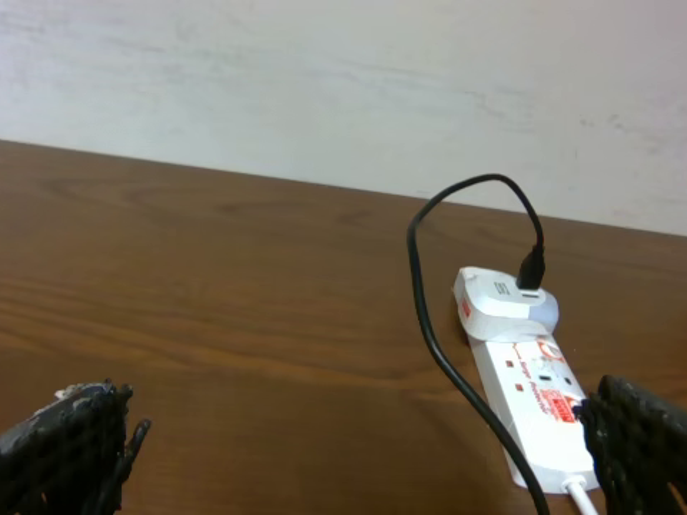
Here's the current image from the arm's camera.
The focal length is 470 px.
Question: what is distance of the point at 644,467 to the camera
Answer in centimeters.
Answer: Looks like 7.3 centimeters.

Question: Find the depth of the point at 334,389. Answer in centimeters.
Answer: Looks like 31.7 centimeters.

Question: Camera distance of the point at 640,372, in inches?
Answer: Close to 15.0 inches.

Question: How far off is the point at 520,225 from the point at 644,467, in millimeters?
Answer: ~563 millimeters

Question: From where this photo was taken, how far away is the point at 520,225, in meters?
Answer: Approximately 0.601 meters.

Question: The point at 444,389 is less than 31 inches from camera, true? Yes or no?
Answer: Yes.

